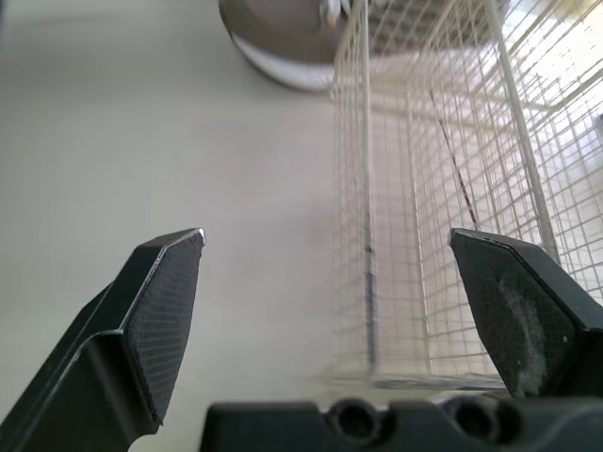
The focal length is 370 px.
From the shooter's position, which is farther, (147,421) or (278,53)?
(278,53)

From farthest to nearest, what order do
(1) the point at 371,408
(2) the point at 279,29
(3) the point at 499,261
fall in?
(2) the point at 279,29 → (3) the point at 499,261 → (1) the point at 371,408

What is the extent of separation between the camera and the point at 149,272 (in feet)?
0.227

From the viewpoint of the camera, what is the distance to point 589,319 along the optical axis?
0.059 metres

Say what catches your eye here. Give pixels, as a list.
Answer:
- basket [444, 188]

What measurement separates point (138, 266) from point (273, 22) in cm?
27.6

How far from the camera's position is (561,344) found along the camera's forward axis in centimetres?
6.1

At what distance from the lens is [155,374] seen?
0.225ft

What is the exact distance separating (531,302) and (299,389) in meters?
0.195

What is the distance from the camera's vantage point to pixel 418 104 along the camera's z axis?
0.352m

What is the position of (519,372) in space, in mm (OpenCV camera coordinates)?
(44, 29, 72)

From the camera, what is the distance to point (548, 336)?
0.210 feet

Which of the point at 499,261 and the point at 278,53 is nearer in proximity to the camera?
the point at 499,261

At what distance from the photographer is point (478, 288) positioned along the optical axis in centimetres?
8.8

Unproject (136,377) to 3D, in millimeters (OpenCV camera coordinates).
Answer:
(-28, 26, 63)

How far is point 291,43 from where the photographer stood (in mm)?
301

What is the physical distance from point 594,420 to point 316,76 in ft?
1.059

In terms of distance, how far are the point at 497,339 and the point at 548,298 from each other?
2.0 centimetres
